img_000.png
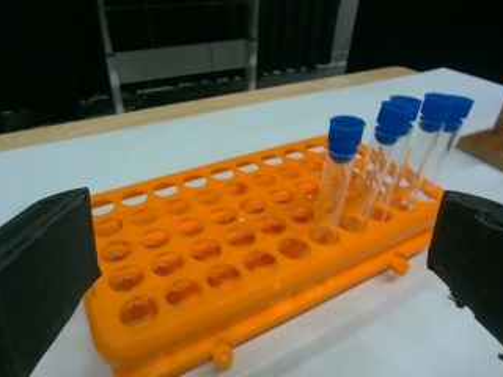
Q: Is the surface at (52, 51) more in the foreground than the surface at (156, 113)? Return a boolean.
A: false
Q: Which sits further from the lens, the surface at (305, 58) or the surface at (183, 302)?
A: the surface at (305, 58)
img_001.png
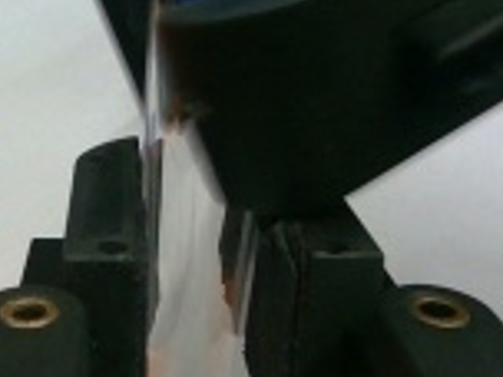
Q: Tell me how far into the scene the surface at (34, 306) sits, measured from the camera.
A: about 7.0cm
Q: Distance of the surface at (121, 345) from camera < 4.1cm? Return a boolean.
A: false
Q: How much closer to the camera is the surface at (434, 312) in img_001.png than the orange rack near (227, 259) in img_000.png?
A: 11.1cm
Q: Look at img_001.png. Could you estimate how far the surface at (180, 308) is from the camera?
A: about 8.7cm
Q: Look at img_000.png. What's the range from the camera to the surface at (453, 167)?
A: about 37.7cm
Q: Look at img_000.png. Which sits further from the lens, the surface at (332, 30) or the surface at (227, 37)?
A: the surface at (332, 30)
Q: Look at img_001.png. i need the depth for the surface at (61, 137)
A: about 32.7cm
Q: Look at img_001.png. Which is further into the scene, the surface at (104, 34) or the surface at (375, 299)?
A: the surface at (104, 34)
